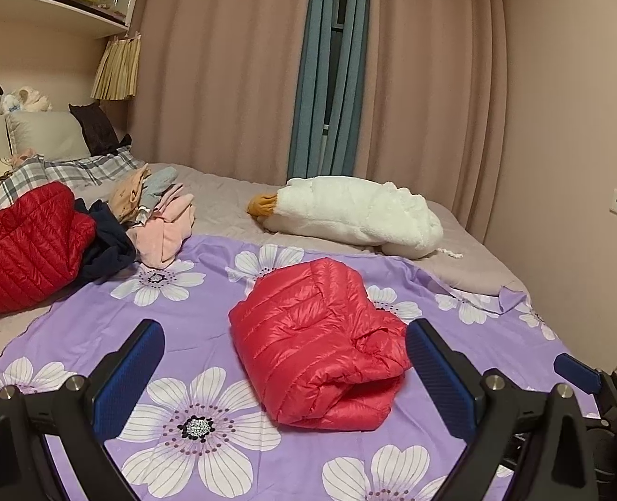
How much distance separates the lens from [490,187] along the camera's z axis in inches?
58.16

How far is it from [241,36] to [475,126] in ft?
4.68

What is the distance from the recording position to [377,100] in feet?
4.46

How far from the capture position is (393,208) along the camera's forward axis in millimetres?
856

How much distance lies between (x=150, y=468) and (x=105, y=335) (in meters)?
0.30

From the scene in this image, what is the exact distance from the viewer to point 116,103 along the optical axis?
129.2 cm

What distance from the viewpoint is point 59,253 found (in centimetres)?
46.8

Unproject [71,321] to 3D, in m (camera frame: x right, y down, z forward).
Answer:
(-0.498, 0.158, 0.445)

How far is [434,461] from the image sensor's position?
31.7 centimetres

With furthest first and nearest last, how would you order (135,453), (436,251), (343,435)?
(436,251), (343,435), (135,453)

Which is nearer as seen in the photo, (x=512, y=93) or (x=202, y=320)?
(x=202, y=320)

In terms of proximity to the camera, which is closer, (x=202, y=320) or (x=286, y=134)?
(x=202, y=320)

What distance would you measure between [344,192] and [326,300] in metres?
0.49

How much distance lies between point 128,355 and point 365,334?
39.4 cm

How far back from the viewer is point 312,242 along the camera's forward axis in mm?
872

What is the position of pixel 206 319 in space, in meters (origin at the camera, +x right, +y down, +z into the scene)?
(-0.217, 0.149, 0.579)

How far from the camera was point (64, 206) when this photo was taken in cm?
52.4

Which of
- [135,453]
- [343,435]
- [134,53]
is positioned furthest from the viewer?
[134,53]

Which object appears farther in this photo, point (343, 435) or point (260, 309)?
point (260, 309)

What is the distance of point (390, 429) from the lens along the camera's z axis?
1.253 ft

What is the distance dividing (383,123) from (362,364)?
136.4 centimetres

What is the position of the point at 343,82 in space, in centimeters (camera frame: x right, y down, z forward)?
(19.3, -86.4, 130.6)

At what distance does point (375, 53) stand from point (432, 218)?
0.99m
